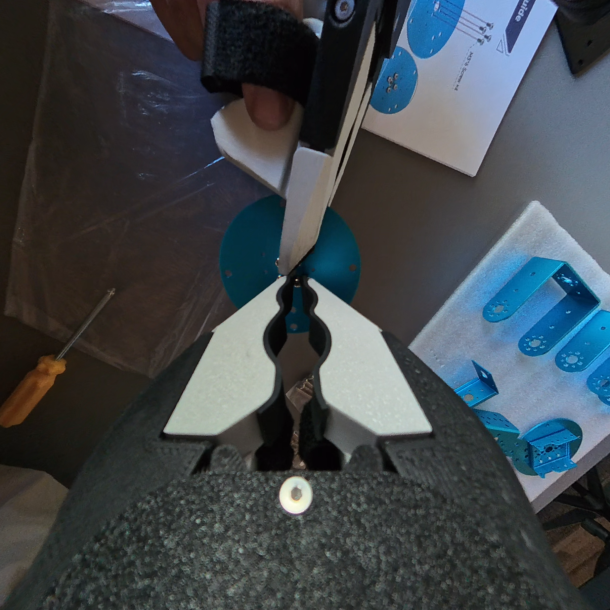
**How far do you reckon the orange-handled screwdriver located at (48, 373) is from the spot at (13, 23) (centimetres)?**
around 21.1 centimetres

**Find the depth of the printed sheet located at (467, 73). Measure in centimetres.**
around 18.2 centimetres

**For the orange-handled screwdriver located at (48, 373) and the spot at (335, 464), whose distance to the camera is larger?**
the spot at (335, 464)

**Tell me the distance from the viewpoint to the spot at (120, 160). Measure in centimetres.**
around 17.2 centimetres

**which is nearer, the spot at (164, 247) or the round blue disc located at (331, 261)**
the round blue disc located at (331, 261)

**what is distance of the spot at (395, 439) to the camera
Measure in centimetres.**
around 6.3 centimetres

